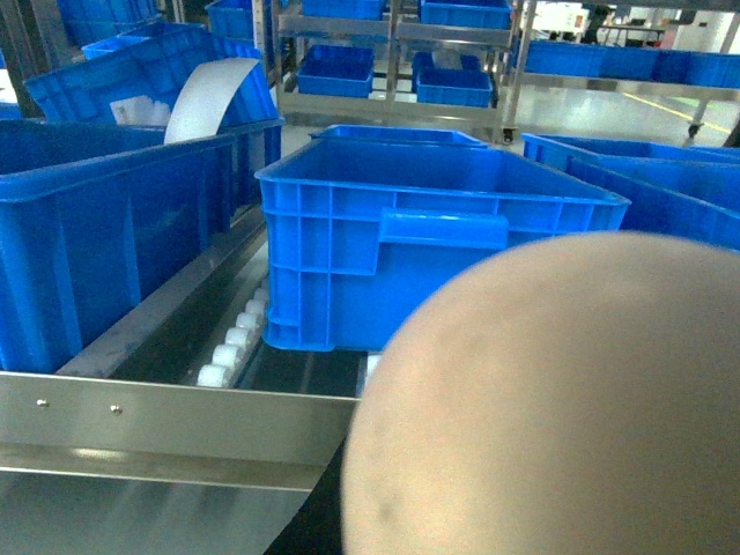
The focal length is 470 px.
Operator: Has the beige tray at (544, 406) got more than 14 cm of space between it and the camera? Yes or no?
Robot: no
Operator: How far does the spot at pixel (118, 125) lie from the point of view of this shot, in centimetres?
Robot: about 74.0 cm
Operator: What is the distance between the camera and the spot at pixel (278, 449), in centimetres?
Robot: about 36.9 cm
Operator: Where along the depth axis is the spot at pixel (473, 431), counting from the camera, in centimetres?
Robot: about 6.3 cm
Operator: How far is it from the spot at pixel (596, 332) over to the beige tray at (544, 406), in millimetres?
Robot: about 13 mm
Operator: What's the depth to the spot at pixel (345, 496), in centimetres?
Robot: about 7.9 cm
